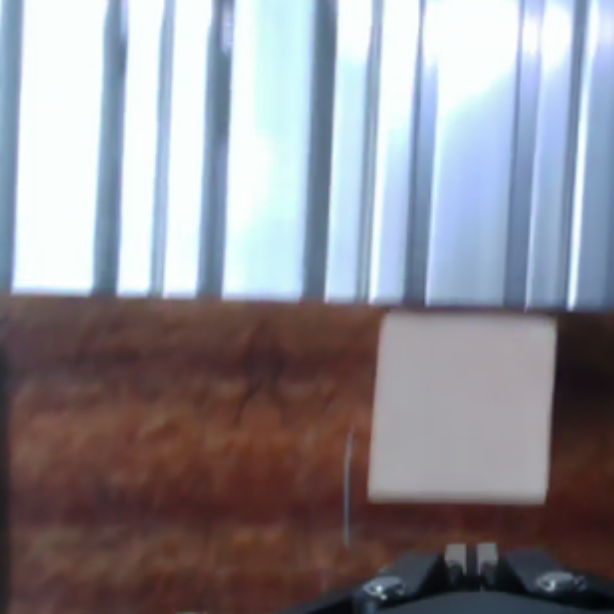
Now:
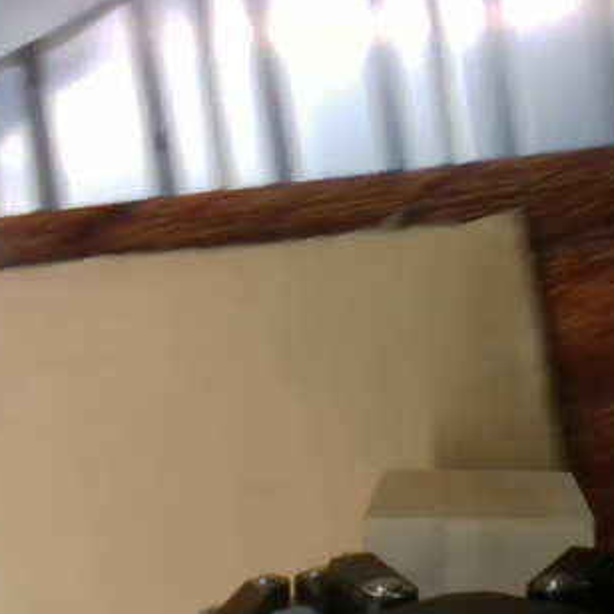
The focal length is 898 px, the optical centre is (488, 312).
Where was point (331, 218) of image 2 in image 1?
out of view
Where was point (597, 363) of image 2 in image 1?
[43, 491]
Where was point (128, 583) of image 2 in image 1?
out of view
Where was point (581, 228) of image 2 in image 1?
[49, 366]
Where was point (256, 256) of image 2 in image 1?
out of view
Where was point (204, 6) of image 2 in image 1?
out of view
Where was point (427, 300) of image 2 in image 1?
out of view
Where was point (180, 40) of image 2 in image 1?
out of view
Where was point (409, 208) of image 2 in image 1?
out of view
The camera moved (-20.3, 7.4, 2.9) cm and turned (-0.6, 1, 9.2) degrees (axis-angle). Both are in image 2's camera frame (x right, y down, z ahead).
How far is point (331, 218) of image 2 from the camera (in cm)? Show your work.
Match in image 1: out of view, so can't triangulate
Depth ≈ 31.0 cm
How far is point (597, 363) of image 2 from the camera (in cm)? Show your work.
Match in image 1: (43, 491)
Lens distortion: small
Corrected for the turn = (43, 491) rotated by (0.6, -1, -9.2) degrees = (58, 553)
Disparity in x = 58 − 597 = -539 px
Pixels from centre = 58 − 488 = -430 px
Depth = (focal length × move right − pixels from centre × move ahead) / disparity = (898 × (-20.3) − (-430) × 2.9) / (-539) = (-18229.4 − (-1247)) / (-539) = -16982.4 / (-539) = 31.5 cm
